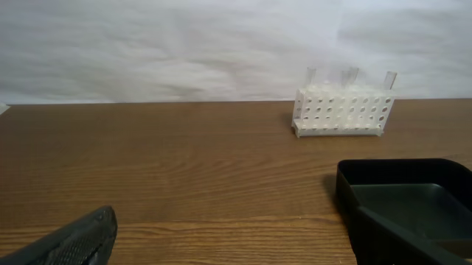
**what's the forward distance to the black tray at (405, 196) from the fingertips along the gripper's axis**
About 8 inches.

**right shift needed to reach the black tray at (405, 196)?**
Yep.

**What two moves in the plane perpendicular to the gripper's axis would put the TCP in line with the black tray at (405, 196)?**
10 inches to the right, 6 inches down.

